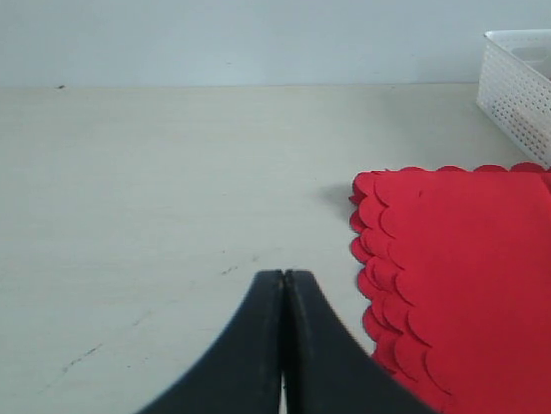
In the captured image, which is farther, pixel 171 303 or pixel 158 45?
pixel 158 45

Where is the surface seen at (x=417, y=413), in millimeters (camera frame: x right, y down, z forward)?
(18, 26, 65)

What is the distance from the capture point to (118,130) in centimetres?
57.6

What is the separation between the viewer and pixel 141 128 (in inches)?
22.78

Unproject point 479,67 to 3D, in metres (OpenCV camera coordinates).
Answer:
(0.287, -0.196, 0.681)

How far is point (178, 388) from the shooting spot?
71 mm

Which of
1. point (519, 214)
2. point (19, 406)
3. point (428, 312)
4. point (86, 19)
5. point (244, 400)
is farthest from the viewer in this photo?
point (86, 19)

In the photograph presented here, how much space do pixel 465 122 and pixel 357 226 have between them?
0.255m

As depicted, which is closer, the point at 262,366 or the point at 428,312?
the point at 262,366

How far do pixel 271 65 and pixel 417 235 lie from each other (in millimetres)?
350

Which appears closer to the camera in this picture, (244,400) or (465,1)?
(244,400)

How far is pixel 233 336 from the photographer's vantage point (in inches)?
3.40

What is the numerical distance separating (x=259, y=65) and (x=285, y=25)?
0.214 ft

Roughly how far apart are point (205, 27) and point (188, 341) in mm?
425

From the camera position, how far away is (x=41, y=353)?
1.115ft

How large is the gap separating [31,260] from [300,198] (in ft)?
0.777

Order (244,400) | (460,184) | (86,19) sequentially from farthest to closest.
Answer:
(86,19)
(460,184)
(244,400)

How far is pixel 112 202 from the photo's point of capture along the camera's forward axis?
0.467 meters

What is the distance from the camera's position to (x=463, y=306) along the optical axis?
356 millimetres

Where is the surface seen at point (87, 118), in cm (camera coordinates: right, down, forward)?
(-22.8, -10.8, 59.7)

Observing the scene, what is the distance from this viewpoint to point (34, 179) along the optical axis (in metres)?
0.497

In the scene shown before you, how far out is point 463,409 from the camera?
296mm

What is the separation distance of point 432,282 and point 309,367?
1.048 feet
